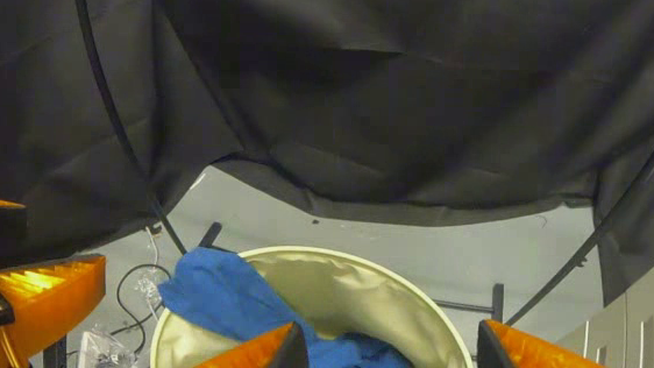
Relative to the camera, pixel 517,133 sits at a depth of 85.1 cm.
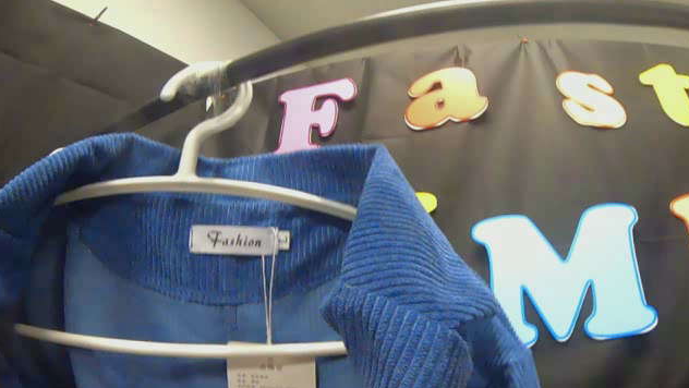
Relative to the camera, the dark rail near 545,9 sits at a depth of 11.7 cm.
